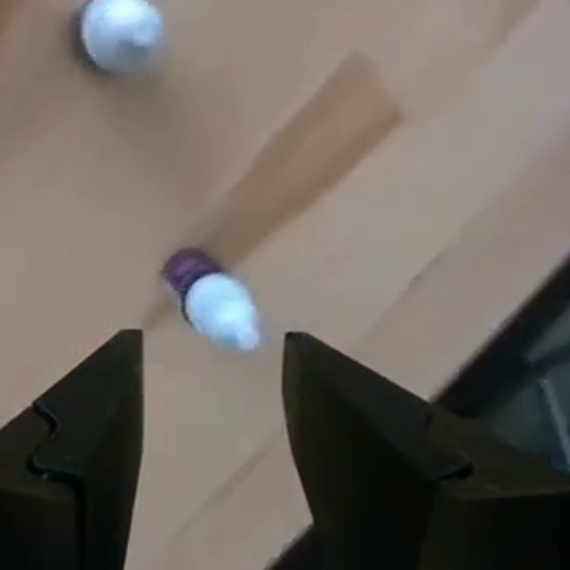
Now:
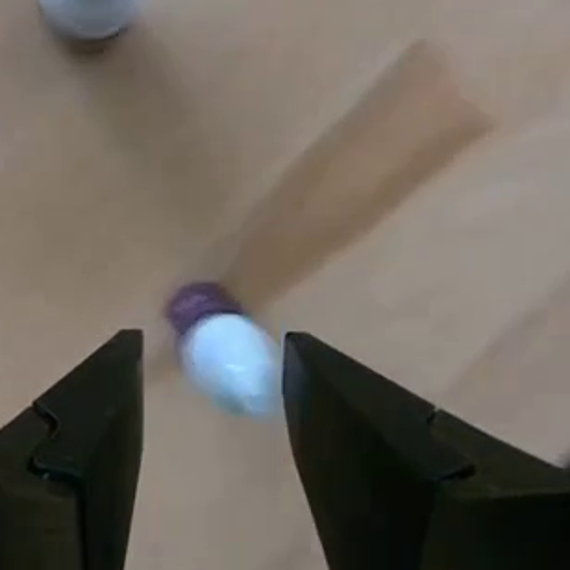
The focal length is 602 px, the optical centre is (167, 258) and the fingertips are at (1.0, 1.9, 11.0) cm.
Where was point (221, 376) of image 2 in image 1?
[215, 322]
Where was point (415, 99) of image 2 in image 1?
[350, 97]
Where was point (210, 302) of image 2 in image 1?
[200, 265]
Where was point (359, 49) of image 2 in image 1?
[309, 59]
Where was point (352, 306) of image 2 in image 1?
[304, 260]
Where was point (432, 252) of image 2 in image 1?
[362, 216]
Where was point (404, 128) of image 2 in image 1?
[341, 121]
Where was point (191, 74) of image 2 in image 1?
[183, 87]
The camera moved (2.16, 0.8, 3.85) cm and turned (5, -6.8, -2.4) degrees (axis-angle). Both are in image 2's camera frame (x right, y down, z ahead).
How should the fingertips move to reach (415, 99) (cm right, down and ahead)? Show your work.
Match in image 1: (350, 97)
Lens distortion: small
With the camera's turn undone = (350, 97) rotated by (-5, 6.8, 2.4) degrees = (433, 156)
Shift in y = 156 - 99 = 57 px
Pixels from centre = 156 - 258 = -102 px
Depth = (focal length * move down - pixels from centre * move ahead) / shift = (602 * 0.8 - (-102) * 3.85) / 57 = (481.6 - (-392.7)) / 57 = 874.3 / 57 = 15.3 cm
Right of the camera = (x - centre x) * depth / focal length = (415 - 167) * 15.3 / 602 = 6.3 cm
Down from the camera = (y - centre y) * depth / focal length = (99 - 258) * 15.3 / 602 = -4.0 cm
From the fingertips = (right, down, depth) - fingertips = (6.3, -4.0, 15.3) - (1.0, 1.9, 11.0) = (5.3, -5.9, 4.3) cm
Between the fingers? no
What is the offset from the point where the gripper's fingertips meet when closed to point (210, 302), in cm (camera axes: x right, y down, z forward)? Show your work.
Match in image 1: (200, 265)
Lens distortion: small
With the camera's turn undone = (200, 265) rotated by (-5, 6.8, 2.4) degrees = (271, 321)
Shift in x = 271 - 210 = 61 px
Pixels from centre = 271 - 167 = 104 px
Depth = (focal length * move right - pixels from centre * move ahead) / shift = (602 * 2.16 - 104 * 3.85) / 61 = (1300.32 - 400.4) / 61 = 899.92 / 61 = 14.8 cm
Right of the camera = (x - centre x) * depth / focal length = (210 - 167) * 14.8 / 602 = 1.1 cm
Down from the camera = (y - centre y) * depth / focal length = (302 - 258) * 14.8 / 602 = 1.1 cm
From the fingertips = (right, down, depth) - fingertips = (1.1, 1.1, 14.8) - (1.0, 1.9, 11.0) = (0.1, -0.8, 3.8) cm
Between the fingers? no
